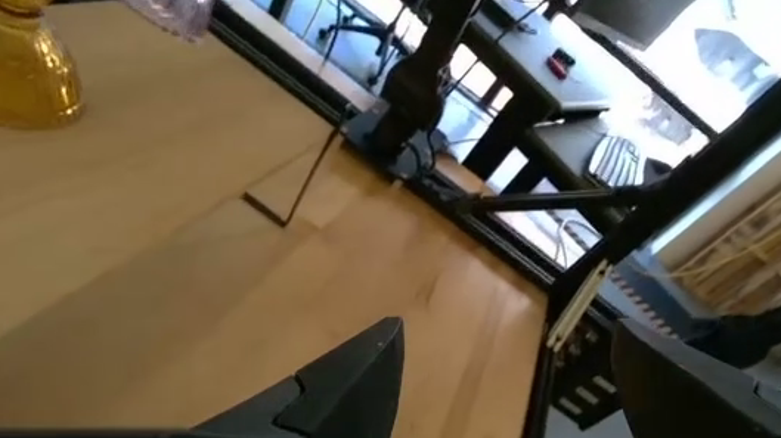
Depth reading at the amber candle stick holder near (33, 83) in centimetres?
around 27.8 centimetres
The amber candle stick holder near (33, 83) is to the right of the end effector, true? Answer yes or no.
no
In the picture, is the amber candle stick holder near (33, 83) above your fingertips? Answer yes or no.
yes
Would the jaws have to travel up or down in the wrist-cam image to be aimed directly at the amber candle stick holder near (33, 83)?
up
